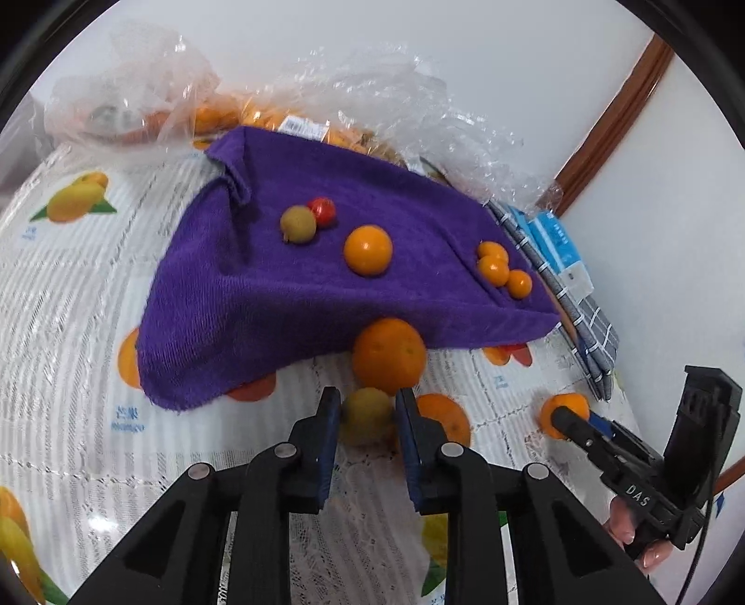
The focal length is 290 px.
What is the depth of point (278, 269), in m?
0.17
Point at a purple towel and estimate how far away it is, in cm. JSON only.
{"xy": [239, 303], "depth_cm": 10.6}
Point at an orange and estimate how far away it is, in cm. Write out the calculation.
Location: (389, 352)
Edge pixels: (354, 342), (424, 368)
Size in the image = sqrt((424 - 354)**2 + (368 - 342)**2) = 75 px
Real size ~ 3.8 cm
Distance from the camera = focal length * real size / size in the image = 290 * 3.8 / 75 = 14.7 cm
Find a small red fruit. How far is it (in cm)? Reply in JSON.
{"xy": [321, 206], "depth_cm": 19.6}
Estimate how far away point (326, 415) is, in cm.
9.9
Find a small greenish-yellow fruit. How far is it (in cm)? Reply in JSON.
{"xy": [368, 408], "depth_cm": 11.9}
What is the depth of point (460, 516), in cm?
5.3
